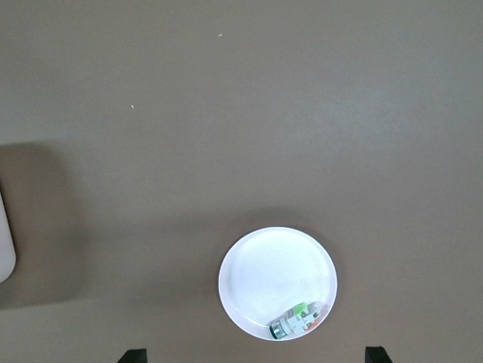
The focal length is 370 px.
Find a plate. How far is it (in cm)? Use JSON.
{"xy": [277, 269], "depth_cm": 58.3}
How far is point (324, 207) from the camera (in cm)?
56.9
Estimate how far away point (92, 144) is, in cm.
55.9
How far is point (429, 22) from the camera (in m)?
0.523
